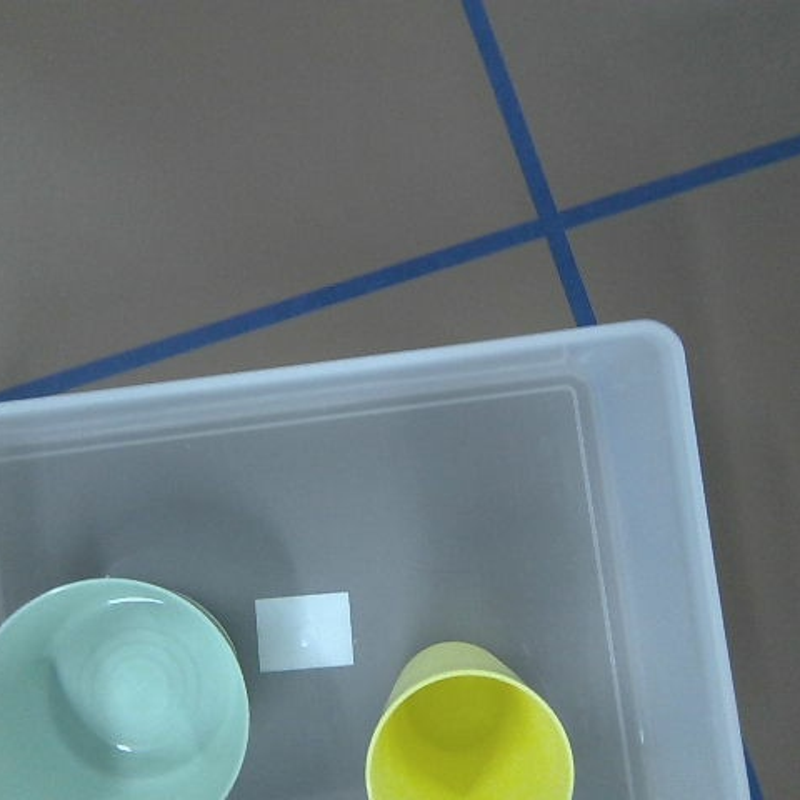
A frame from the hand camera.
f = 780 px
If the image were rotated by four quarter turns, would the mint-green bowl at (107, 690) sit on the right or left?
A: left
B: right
A
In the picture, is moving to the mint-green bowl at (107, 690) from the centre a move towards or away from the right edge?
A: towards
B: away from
B
